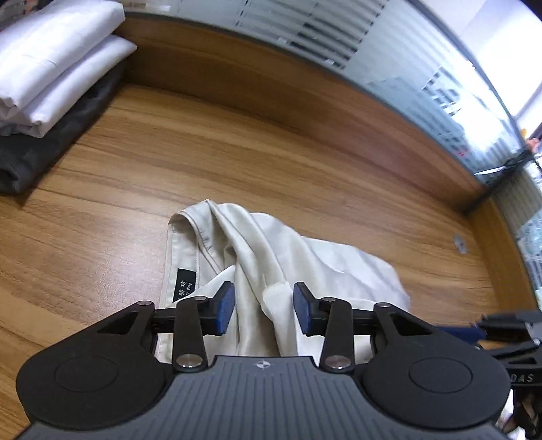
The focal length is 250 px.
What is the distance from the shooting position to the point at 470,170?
52.7 cm

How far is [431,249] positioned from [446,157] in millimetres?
247

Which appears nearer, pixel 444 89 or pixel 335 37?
pixel 335 37

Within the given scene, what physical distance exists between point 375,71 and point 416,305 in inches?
15.94

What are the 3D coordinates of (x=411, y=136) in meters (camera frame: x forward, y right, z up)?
(0.455, 0.311, 0.193)

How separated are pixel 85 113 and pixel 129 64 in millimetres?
152

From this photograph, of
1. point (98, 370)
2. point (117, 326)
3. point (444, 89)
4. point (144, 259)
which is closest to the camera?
point (98, 370)

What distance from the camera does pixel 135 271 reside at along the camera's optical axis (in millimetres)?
208

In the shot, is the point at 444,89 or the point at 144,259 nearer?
the point at 144,259

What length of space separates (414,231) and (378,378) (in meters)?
0.48

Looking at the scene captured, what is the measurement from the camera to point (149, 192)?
0.851 feet

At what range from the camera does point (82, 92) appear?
0.23 m

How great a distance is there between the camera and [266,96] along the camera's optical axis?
0.40 meters

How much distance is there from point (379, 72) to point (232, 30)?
265mm

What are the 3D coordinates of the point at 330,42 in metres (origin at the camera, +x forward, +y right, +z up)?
(0.322, 0.105, 0.301)

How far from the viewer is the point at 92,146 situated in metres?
0.26

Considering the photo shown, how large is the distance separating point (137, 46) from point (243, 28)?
7.14 inches

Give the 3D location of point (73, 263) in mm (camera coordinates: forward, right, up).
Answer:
(182, -179, -34)

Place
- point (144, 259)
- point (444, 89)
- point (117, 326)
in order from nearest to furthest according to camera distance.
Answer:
point (117, 326) < point (144, 259) < point (444, 89)

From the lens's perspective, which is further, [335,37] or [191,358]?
[335,37]

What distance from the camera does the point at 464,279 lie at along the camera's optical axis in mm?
450

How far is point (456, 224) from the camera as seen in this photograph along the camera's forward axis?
590 mm

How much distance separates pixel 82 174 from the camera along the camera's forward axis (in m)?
0.23
